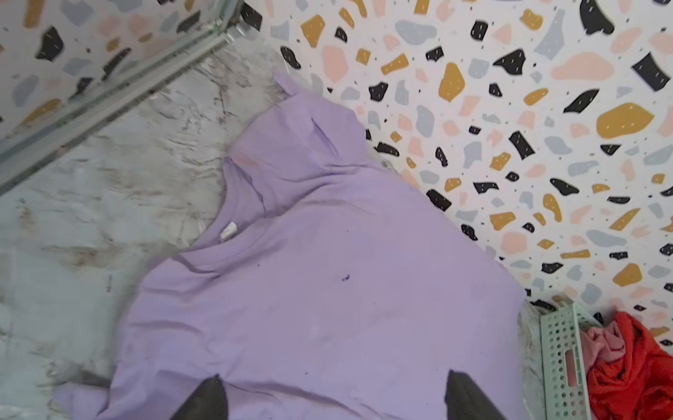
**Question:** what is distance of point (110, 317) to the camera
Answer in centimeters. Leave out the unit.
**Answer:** 35.8

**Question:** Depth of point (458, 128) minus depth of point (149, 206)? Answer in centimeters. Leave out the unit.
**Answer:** 21.1

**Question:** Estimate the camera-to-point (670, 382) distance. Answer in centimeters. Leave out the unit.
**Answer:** 68.0

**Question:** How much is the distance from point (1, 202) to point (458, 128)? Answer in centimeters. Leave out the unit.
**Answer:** 62.2

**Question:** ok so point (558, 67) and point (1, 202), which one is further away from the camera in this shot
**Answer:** point (558, 67)

